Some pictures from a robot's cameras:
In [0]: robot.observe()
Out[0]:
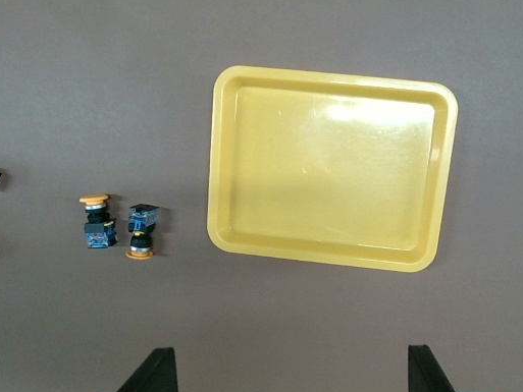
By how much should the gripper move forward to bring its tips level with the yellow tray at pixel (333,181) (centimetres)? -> Still 42.3 cm.
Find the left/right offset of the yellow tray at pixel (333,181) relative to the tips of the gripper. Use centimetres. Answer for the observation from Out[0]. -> It's 3.6 cm to the right.
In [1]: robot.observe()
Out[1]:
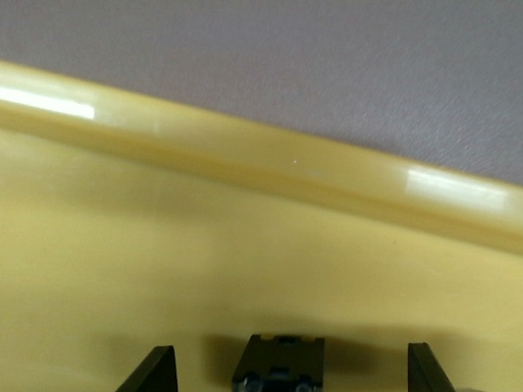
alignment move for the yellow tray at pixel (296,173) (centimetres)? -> Just 0.4 cm to the right and 7.5 cm up.
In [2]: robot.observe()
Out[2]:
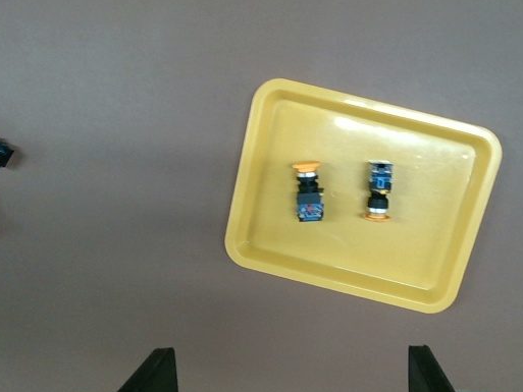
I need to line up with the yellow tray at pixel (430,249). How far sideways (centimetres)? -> Something like 17.4 cm to the right.
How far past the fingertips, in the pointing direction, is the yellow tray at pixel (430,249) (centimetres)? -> Looks like 39.7 cm.
